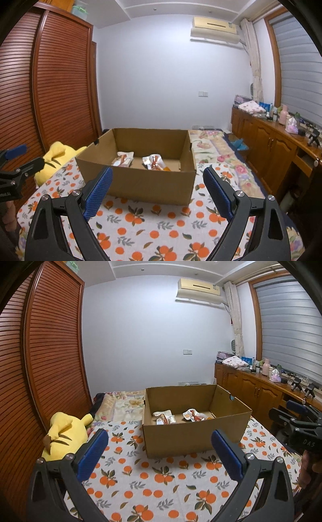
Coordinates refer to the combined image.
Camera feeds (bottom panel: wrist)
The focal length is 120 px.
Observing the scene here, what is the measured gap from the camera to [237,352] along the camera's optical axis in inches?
69.91

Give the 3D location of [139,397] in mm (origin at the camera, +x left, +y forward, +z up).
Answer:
(236, 1373, -33)

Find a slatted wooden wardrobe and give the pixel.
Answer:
(36, 373)

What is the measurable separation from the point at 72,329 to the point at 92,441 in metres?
1.20

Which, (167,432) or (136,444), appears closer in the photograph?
(167,432)

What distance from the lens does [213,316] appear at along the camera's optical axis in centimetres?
187.9

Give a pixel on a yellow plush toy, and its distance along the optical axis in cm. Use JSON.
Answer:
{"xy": [64, 434], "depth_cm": 45.4}

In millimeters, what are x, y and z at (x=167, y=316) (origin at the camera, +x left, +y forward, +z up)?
(-122, 1823, 1340)

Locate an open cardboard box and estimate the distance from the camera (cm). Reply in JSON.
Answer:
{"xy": [193, 437], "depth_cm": 28.5}

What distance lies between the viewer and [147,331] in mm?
1891

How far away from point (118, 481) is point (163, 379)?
6.859 ft

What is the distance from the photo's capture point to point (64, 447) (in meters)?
0.37

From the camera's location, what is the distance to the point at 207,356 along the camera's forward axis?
218.0 centimetres

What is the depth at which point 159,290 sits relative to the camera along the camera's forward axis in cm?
160.3

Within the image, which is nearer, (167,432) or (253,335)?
(167,432)

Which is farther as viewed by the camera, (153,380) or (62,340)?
(153,380)

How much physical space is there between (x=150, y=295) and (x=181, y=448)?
229.5cm

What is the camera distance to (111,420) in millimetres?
899

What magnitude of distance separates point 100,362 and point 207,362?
1995 mm

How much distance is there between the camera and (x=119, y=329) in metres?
1.81
